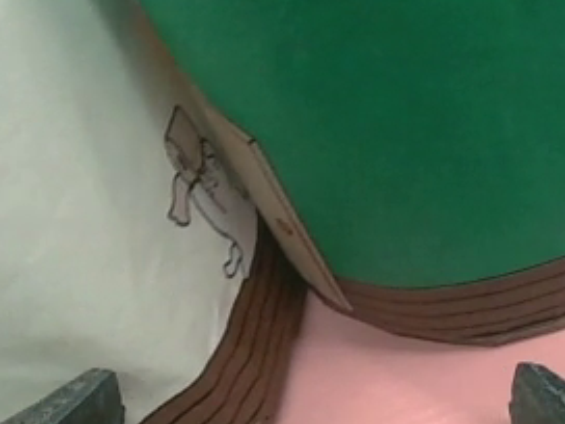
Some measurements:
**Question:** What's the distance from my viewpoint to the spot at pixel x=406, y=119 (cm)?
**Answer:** 13.0 centimetres

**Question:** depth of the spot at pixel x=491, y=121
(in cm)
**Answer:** 13.0 centimetres

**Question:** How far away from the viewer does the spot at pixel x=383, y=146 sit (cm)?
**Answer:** 13.5 centimetres

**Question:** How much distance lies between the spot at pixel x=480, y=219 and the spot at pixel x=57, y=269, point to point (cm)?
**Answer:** 7.3 centimetres

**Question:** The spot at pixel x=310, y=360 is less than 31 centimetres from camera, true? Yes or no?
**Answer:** Yes

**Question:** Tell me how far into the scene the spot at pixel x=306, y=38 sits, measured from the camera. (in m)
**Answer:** 0.123 metres

